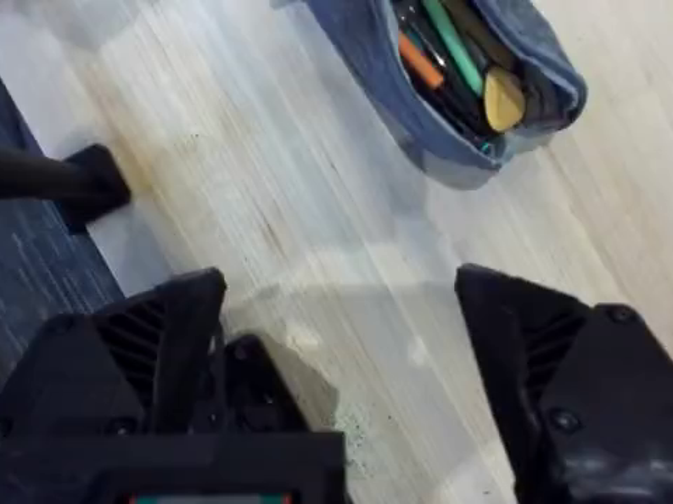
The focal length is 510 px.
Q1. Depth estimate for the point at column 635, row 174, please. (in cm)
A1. 36.7 cm.

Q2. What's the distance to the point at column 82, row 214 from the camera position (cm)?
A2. 35.7 cm.

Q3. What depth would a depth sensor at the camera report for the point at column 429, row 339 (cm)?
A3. 37.1 cm.

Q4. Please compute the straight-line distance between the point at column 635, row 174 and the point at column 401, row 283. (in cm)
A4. 18.6 cm.

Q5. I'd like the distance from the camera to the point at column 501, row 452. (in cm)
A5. 37.4 cm.

